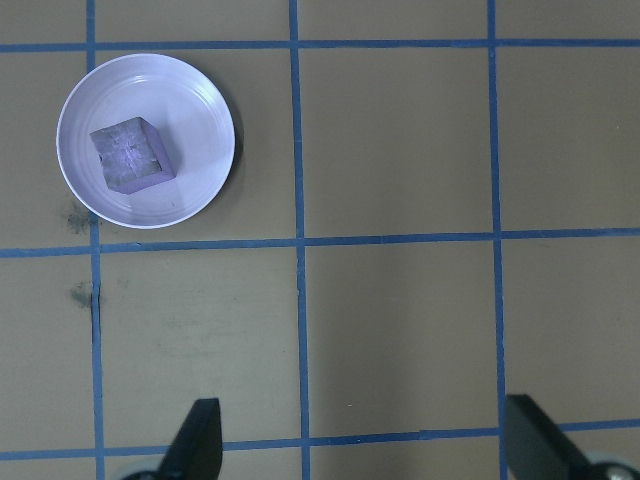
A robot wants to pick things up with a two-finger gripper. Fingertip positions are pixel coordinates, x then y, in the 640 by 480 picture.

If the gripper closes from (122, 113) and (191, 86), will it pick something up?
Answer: No

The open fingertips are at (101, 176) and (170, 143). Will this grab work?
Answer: Yes

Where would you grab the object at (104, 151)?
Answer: [[98, 176], [172, 141]]

